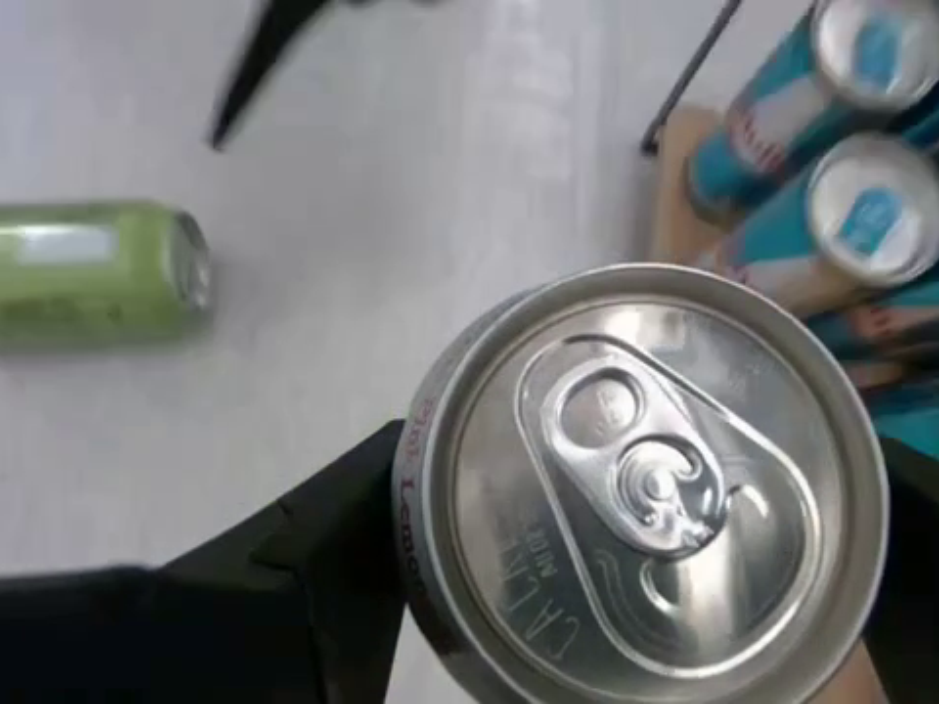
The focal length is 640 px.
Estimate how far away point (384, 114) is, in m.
0.385
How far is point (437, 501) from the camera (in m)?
0.075
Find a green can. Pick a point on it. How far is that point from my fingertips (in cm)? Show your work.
Where the fingertips would meet: at (614, 459), depth ≈ 10.9 cm
Green can: at (55, 274), depth ≈ 27.3 cm
Forward = object depth - fingertip depth = 27.3 - 10.9 = 16.4 cm
Right of the fingertips ≈ -22.7 cm
Down from the fingertips ≈ -5.2 cm
Total distance = √(forward² + right² + down²) = √(16.4² + (-22.7)² + (-5.2)²) = 28.5 cm
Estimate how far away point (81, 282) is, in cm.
27.6
